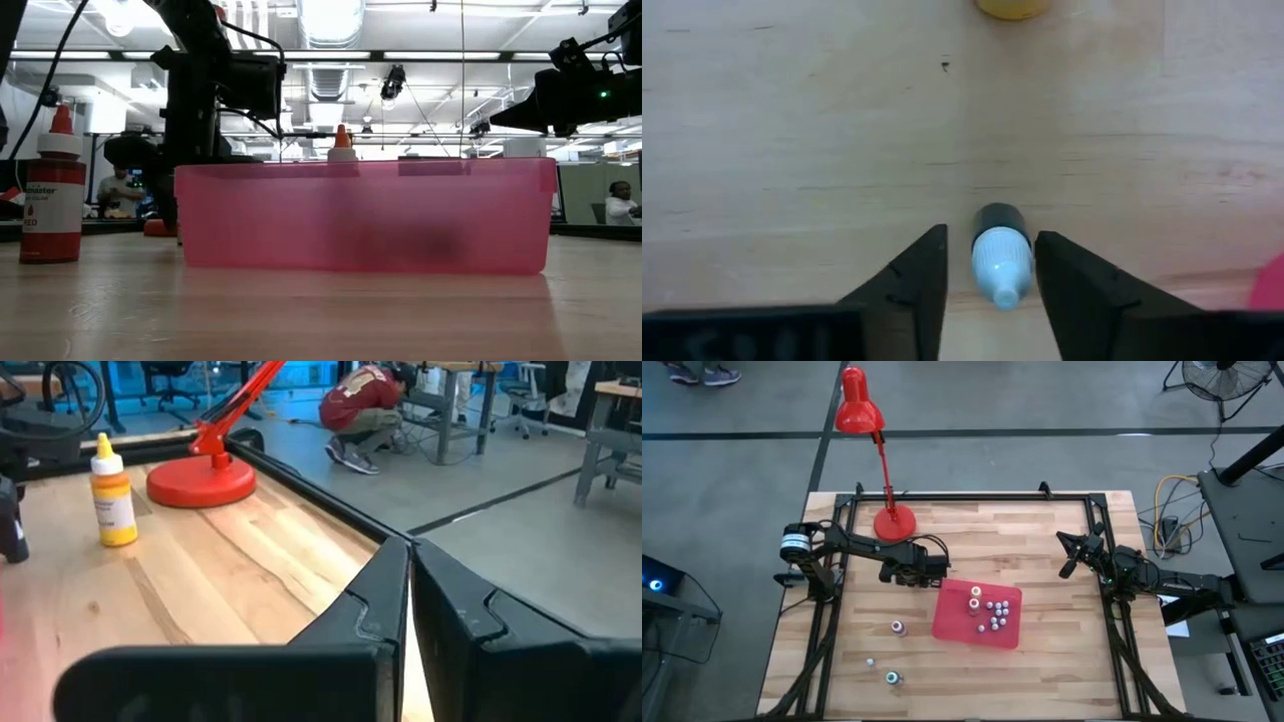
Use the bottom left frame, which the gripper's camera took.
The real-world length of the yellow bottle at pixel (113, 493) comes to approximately 12.0 centimetres.
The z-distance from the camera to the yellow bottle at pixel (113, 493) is 42.8 centimetres.
